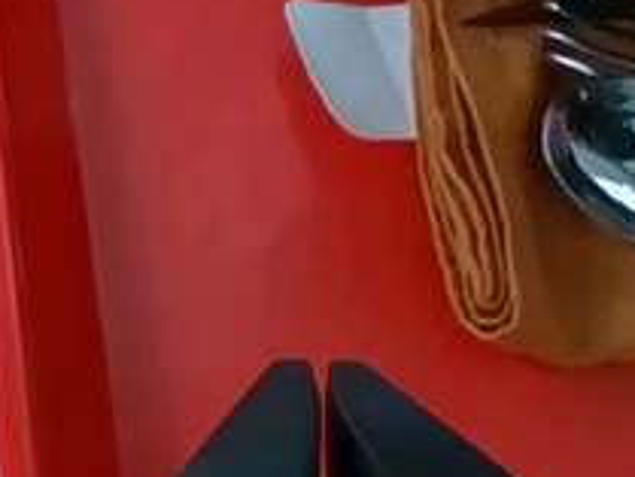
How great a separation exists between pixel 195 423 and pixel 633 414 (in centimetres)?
9.4

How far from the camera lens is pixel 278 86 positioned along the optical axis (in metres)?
0.232

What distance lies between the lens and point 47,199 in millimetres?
218

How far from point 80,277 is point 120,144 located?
3.3cm

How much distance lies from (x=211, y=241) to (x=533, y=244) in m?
0.070

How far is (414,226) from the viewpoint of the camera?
225 millimetres

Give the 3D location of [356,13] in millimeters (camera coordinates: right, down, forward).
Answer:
(9, -54, 237)

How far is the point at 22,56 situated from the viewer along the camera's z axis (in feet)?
0.752

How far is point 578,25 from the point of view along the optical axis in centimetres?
22.9

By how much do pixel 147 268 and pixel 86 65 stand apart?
0.053m

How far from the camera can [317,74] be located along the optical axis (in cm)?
23.1

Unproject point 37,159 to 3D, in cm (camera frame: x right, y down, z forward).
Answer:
(-6.4, -1.8, 22.1)

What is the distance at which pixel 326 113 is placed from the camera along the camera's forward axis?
23.1 centimetres

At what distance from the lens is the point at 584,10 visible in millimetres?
229

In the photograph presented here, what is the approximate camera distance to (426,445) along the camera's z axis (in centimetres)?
8.4

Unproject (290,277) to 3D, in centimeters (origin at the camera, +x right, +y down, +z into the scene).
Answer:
(-0.7, 0.9, 21.9)
